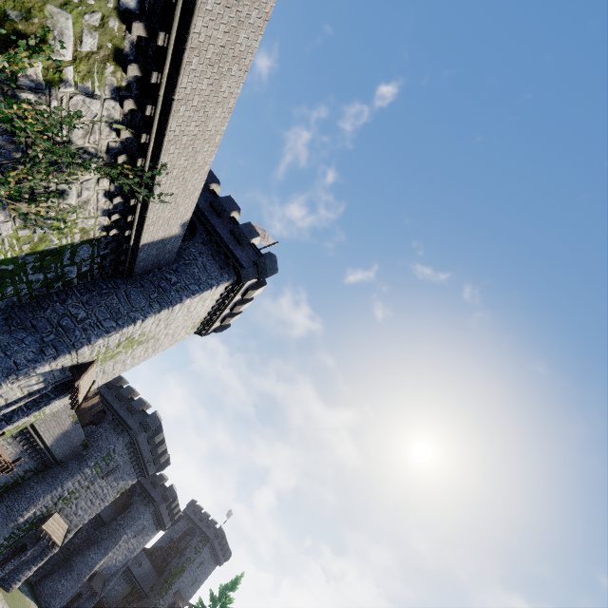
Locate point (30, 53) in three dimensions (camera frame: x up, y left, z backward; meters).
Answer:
(5.51, 6.01, -6.69)

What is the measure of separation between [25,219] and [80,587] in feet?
179

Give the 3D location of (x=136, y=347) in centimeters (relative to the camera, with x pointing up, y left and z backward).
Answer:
(-277, 1073, -1945)

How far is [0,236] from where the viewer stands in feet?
32.9

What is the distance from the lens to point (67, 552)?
3991 cm

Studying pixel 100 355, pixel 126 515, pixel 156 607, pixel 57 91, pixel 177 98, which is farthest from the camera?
pixel 156 607

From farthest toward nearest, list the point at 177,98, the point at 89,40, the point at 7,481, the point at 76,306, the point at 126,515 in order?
the point at 126,515, the point at 7,481, the point at 76,306, the point at 177,98, the point at 89,40

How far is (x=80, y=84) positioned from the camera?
25.6 feet

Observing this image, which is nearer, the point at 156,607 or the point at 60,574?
the point at 60,574

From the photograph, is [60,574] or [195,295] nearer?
[195,295]

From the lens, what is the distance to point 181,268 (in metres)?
18.7

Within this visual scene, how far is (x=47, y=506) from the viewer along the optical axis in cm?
2928

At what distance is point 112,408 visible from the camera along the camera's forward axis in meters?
35.7

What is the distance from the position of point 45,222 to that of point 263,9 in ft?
31.6

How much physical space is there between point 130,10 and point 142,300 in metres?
12.4

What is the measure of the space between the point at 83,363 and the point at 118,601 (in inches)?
2467

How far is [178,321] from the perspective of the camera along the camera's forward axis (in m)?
20.6

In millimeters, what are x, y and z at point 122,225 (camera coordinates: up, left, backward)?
(3448, 8004, -13375)

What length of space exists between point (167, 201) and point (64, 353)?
836cm

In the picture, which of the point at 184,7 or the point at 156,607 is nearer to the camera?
the point at 184,7

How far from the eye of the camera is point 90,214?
11.7 metres

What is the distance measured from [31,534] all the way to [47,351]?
100ft

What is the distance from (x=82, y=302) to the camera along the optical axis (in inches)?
587
